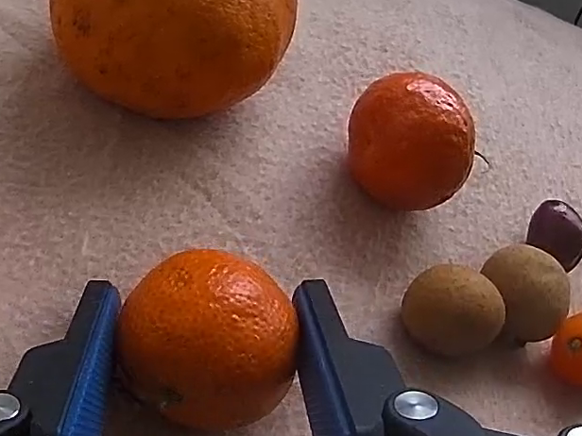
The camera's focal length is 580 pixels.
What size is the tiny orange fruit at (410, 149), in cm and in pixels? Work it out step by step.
Physical size ≈ 4.0 cm
Edges: (410, 72), (410, 209)
Apparent size = 209 - 72 = 137 px
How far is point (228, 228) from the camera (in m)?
0.150
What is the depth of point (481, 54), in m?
0.242
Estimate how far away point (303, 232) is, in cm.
15.5
